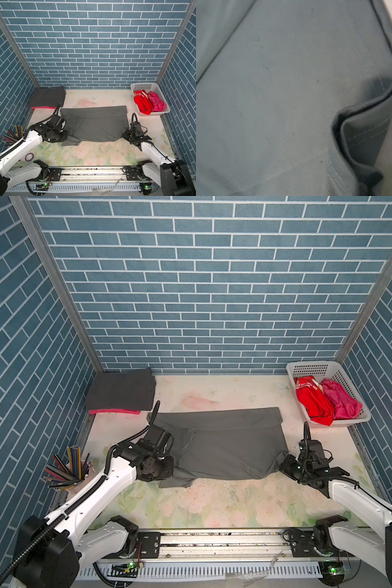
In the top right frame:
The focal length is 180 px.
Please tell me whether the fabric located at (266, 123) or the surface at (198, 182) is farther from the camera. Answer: The surface at (198, 182).
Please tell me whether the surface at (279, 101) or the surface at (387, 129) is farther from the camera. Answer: The surface at (279, 101).
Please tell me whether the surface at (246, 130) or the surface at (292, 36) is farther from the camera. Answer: The surface at (246, 130).
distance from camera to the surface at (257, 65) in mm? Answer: 184 millimeters.
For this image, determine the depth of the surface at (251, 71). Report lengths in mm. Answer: 189 millimeters.
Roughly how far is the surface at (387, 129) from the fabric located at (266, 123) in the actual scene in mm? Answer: 109 millimeters.
